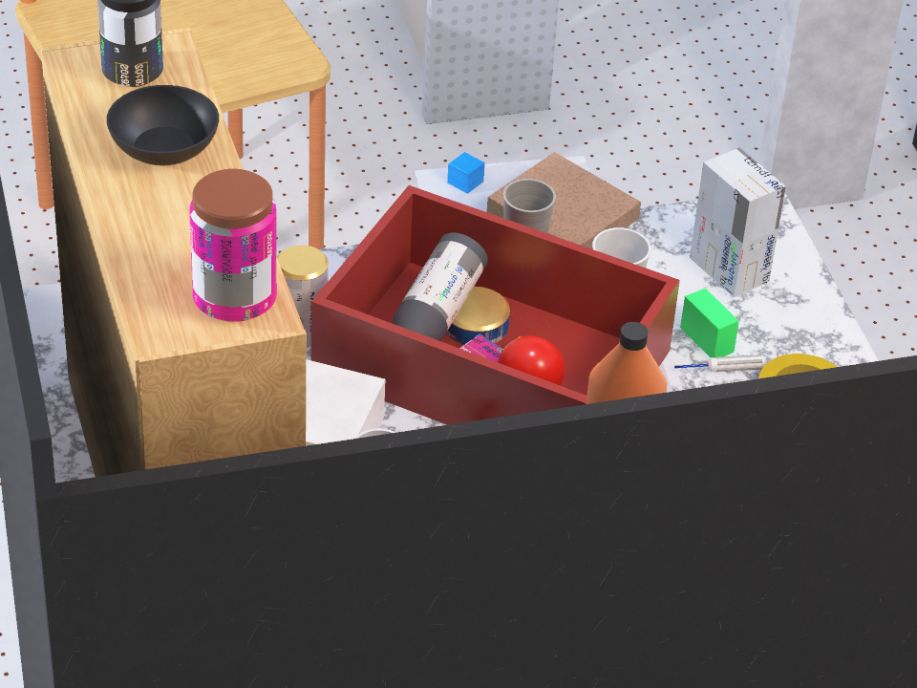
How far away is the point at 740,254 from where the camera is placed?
3.178 meters

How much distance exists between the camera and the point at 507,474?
2489 millimetres

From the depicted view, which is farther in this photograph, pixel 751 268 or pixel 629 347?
pixel 751 268

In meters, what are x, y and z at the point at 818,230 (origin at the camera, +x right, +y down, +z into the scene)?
(0.676, -0.213, 4.631)

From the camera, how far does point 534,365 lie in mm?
2972

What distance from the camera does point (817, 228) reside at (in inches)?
182.47

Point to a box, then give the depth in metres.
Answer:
(736, 222), 3.159 metres

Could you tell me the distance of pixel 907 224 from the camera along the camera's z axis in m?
4.658

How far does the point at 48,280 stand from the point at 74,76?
1.777 metres

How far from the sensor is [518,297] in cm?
319.5

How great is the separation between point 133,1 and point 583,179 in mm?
916

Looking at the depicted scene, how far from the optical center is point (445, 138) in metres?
4.787

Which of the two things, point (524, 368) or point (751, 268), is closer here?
point (524, 368)

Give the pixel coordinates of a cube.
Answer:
(465, 172)

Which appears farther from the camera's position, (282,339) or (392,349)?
(392,349)

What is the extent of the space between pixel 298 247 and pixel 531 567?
2.161 feet

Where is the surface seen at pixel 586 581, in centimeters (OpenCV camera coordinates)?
(13.6, 25.4, 263.5)

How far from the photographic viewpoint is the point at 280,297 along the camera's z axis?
2.435 m

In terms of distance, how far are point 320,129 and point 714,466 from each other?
5.942ft
